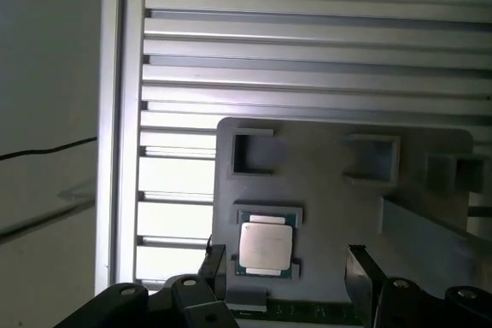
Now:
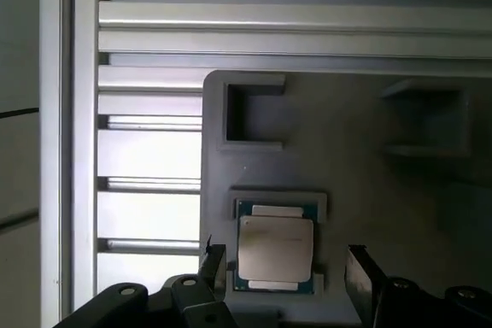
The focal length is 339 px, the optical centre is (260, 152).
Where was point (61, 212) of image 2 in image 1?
[110, 215]
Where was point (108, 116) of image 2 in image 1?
[146, 147]
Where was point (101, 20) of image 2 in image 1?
[143, 77]
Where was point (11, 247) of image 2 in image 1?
[24, 239]
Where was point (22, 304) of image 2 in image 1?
[33, 292]
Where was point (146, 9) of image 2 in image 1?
[176, 71]
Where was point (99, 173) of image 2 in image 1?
[139, 188]
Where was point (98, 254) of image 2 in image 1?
[137, 247]
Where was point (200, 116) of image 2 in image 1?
[214, 149]
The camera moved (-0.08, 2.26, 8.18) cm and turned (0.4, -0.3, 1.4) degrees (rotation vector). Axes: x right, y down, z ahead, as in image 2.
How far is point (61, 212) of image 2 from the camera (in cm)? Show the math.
In image 1: (110, 215)
Lens distortion: small
Corrected for the turn = (110, 215) rotated by (-0.4, 0.3, -1.4) degrees = (114, 221)
Parallax in x = 114 - 61 = 53 px
Pixels from centre = 114 - 260 = -146 px
Depth = (focal length * move right - pixels from centre * move ahead) / parallax = (339 * (-0.08) - (-146) * 8.18) / 53 = (-27.12 - (-1194.28)) / 53 = 1167.16 / 53 = 22.0 cm
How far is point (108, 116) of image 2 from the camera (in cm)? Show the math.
In image 1: (146, 147)
Lens distortion: small
Corrected for the turn = (146, 147) rotated by (-0.4, 0.3, -1.4) degrees = (148, 152)
Parallax in x = 148 - 108 = 40 px
Pixels from centre = 148 - 260 = -112 px
Depth = (focal length * move right - pixels from centre * move ahead) / parallax = (339 * (-0.08) - (-112) * 8.18) / 40 = (-27.12 - (-916.16)) / 40 = 889.04 / 40 = 22.2 cm
